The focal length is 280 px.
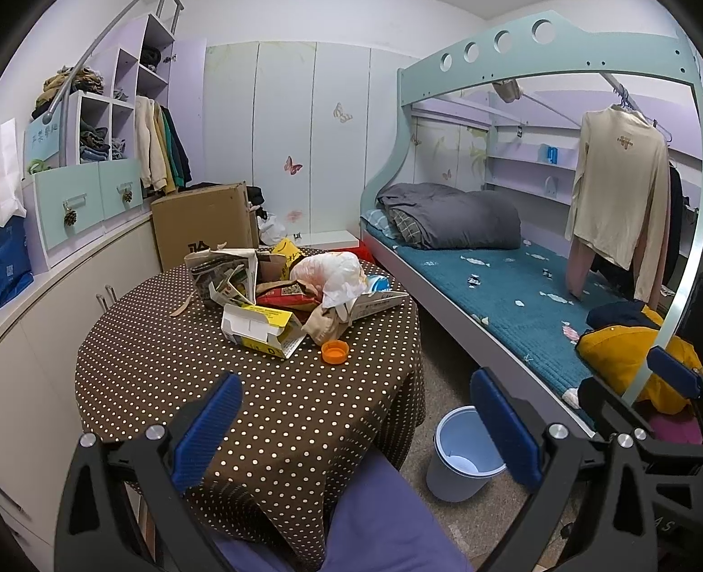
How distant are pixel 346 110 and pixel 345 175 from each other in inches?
18.83

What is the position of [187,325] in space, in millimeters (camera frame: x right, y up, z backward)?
(-238, -56, -353)

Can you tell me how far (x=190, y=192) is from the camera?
3.504ft

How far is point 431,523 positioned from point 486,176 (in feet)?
8.225

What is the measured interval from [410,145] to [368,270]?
5.632ft

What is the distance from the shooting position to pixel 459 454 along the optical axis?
2.558 feet

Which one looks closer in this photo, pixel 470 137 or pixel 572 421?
pixel 572 421

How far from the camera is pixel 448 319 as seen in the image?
3.452 feet

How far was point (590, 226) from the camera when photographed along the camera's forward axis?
0.746 meters

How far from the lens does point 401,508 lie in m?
0.281

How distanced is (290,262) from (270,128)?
62.28 inches

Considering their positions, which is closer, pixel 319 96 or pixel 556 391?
pixel 556 391

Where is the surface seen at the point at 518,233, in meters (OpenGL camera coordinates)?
(1.093, 0.352, -1.575)

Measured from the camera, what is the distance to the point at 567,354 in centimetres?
63.9

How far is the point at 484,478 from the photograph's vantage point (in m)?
0.511

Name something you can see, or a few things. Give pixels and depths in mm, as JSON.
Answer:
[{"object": "cardboard box", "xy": [204, 222], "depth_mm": 1088}, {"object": "round dotted table", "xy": [182, 367], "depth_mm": 272}, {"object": "light blue bin", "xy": [464, 449], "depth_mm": 770}, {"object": "orange cap", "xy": [335, 352], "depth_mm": 303}, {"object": "yellow-and-white carton", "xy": [261, 329], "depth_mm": 294}, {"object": "bunk bed", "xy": [512, 299], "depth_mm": 984}]

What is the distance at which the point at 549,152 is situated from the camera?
139.6 cm
